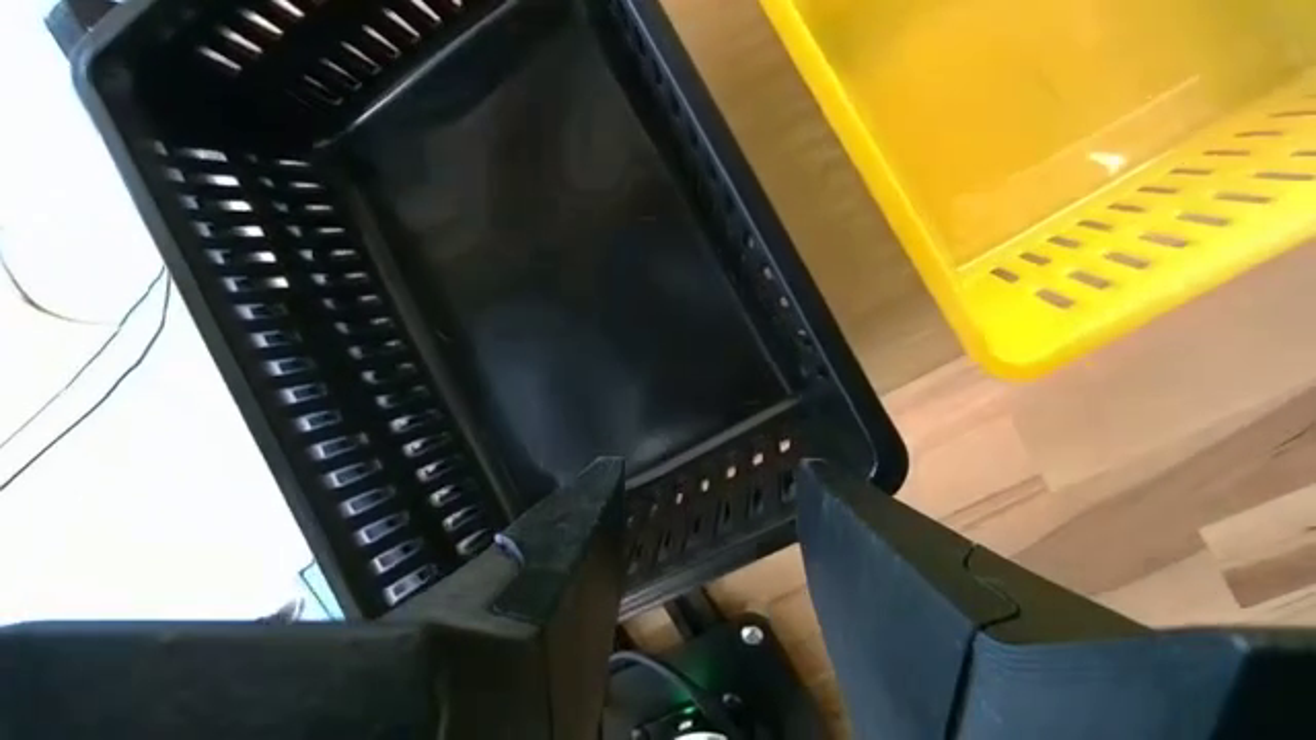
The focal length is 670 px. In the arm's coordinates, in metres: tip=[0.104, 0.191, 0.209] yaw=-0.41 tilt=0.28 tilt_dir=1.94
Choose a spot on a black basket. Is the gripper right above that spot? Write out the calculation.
Black basket: pixel (496, 286)
Where the gripper would land: (754, 407)
Offset right in the image ~ -0.076 m
Offset up in the image ~ 0.032 m
Image right, in the arm's axes = (cos(yaw), sin(yaw)) = (cos(-0.41), sin(-0.41)) = (0.917, -0.399)
Image up, in the arm's axes = (-sin(yaw), cos(yaw)) = (0.399, 0.917)
Move = offset right * image right + offset up * image up = -0.076 * (0.917, -0.399) + 0.032 * (0.399, 0.917) = (-0.057, 0.060) m
Target = tip + move = (0.104, 0.191) + (-0.057, 0.060) = (0.047, 0.251) m
Distance to move = sqrt((-0.057)**2 + 0.060**2) = 0.083 m
Lined up (within 0.02 m)? 0.083 >= 0.02, so no
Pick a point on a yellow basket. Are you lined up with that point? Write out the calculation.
Yellow basket: pixel (1076, 134)
Where the gripper would land: (754, 407)
Offset right in the image ~ 0.077 m
Offset up in the image ~ 0.069 m
Image right, in the arm's axes = (cos(yaw), sin(yaw)) = (cos(-0.41), sin(-0.41)) = (0.917, -0.399)
Image up, in the arm's axes = (-sin(yaw), cos(yaw)) = (0.399, 0.917)
Move = offset right * image right + offset up * image up = 0.077 * (0.917, -0.399) + 0.069 * (0.399, 0.917) = (0.098, 0.033) m
Target = tip + move = (0.104, 0.191) + (0.098, 0.033) = (0.202, 0.224) m
Distance to move = sqrt(0.098**2 + 0.033**2) = 0.103 m
Lined up (within 0.02 m)? 0.103 >= 0.02, so no
